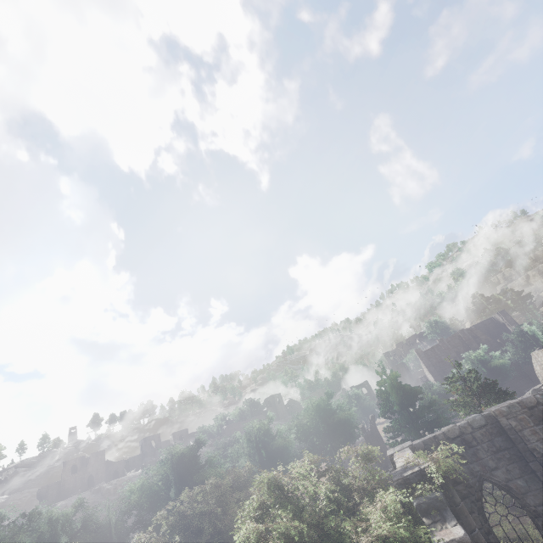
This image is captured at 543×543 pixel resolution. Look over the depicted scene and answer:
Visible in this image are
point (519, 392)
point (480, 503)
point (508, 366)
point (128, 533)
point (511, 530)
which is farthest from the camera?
point (519, 392)

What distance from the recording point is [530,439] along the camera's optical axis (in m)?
11.1

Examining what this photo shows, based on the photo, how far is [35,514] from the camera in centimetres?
2328

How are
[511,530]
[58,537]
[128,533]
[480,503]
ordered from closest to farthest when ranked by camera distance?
1. [480,503]
2. [511,530]
3. [58,537]
4. [128,533]

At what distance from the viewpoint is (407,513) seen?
852 cm

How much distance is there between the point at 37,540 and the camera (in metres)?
24.2

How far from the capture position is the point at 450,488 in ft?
27.3

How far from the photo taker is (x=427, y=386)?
47.1m

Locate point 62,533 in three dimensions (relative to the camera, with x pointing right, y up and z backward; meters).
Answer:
(-17.98, -22.50, -23.34)

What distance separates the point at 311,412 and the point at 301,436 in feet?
12.1

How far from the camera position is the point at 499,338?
52.4m

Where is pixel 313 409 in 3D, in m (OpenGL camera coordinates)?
(6.26, -20.53, -40.44)

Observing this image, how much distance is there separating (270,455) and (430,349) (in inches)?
1531

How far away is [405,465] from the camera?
31.0ft

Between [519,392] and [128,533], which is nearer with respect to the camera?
[128,533]

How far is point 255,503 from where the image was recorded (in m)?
7.85

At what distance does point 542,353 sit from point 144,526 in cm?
4956

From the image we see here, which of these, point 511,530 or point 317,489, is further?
point 511,530

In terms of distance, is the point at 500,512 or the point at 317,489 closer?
the point at 317,489

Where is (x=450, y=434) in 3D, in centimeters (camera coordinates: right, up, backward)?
(811, -738, -1227)

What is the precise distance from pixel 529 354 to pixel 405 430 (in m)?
34.0

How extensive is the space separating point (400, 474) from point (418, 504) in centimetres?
126

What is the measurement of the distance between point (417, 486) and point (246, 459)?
113 ft
